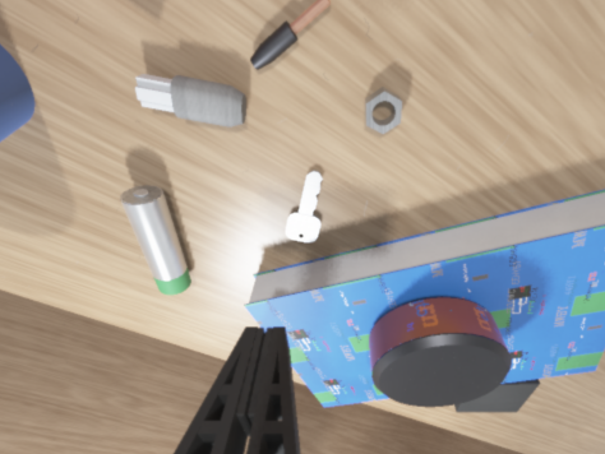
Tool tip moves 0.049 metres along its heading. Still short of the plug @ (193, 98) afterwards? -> Yep.
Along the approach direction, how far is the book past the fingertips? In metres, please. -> Approx. 0.064 metres.
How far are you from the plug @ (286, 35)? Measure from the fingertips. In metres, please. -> Approx. 0.120 metres.
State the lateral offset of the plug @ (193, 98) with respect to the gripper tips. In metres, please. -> 0.037 metres to the left.
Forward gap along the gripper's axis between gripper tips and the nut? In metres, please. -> Approx. 0.086 metres.
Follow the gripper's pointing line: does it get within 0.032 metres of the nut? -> Nope.
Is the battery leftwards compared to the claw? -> Yep.
